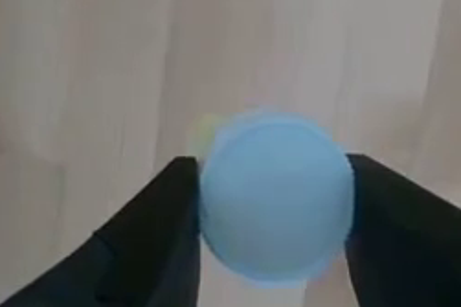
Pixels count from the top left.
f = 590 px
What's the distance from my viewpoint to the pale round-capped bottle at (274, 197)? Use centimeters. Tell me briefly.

The camera is separated from the pale round-capped bottle at (274, 197) by 9.0 cm.

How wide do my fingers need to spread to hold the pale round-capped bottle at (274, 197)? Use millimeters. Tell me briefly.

The real-world width of the pale round-capped bottle at (274, 197) is close to 24 mm.

